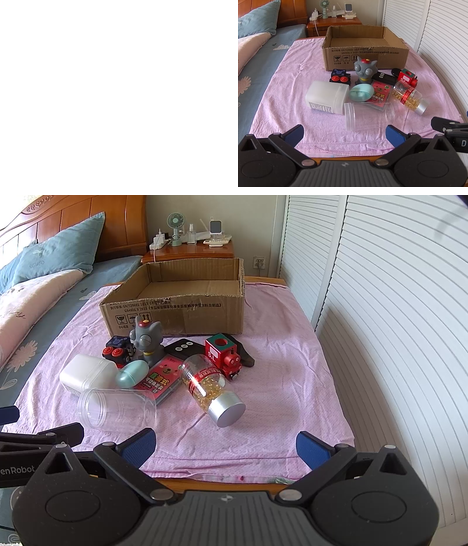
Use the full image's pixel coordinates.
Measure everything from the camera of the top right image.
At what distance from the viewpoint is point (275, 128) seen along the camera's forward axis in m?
0.224

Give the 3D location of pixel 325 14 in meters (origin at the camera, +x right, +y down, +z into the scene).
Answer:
(-0.259, -0.765, 1.026)

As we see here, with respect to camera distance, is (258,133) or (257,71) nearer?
(258,133)

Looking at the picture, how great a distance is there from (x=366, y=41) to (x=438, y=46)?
1.352ft

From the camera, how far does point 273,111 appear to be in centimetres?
25.0

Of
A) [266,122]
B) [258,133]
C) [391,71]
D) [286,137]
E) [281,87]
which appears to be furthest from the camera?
[391,71]

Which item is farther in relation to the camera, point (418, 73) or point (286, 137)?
point (418, 73)

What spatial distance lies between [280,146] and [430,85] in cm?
40.1

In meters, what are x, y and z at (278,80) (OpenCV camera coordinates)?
(-0.224, -0.039, 0.331)

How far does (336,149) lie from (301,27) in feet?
3.425

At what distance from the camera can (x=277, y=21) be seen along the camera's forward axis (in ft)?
3.048

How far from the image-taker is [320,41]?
0.516 m

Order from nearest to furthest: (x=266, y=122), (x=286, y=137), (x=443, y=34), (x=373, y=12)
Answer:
(x=286, y=137) < (x=266, y=122) < (x=443, y=34) < (x=373, y=12)

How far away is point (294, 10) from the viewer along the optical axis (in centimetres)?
90.6

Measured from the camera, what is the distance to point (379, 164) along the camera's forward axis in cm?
5.8

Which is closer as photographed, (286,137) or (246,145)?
(246,145)

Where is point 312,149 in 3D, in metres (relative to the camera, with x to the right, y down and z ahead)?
(-0.072, 0.100, 0.203)

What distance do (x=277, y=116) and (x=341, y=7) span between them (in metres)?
1.336

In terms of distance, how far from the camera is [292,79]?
33.8 centimetres

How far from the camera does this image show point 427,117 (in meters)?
0.260

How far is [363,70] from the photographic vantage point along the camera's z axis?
0.934 ft

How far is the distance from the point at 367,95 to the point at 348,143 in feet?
0.351

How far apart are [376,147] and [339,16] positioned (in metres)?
1.260
